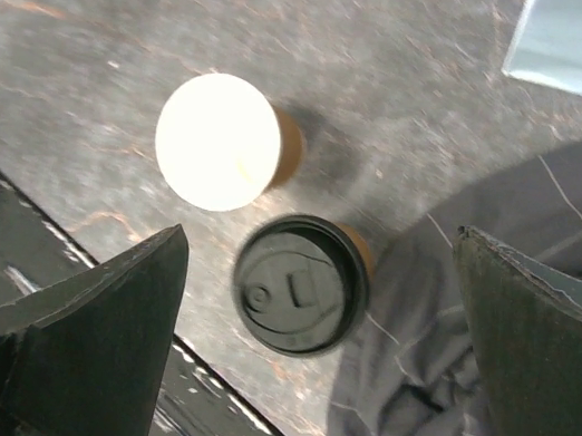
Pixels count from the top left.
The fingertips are 0.23m off the tabletop.
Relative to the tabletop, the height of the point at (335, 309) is 0.10m.
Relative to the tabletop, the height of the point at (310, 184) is 0.00m.
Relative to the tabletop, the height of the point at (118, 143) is 0.00m.
